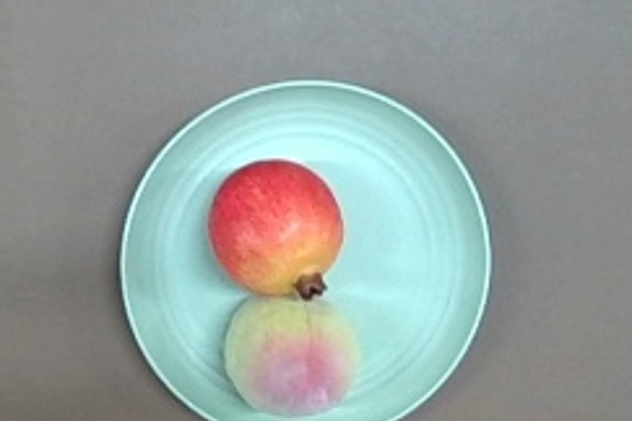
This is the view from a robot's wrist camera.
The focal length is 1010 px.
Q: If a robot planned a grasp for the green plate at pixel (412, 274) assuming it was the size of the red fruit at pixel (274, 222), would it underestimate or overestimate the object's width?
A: underestimate
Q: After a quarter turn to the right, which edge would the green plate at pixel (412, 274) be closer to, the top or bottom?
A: bottom
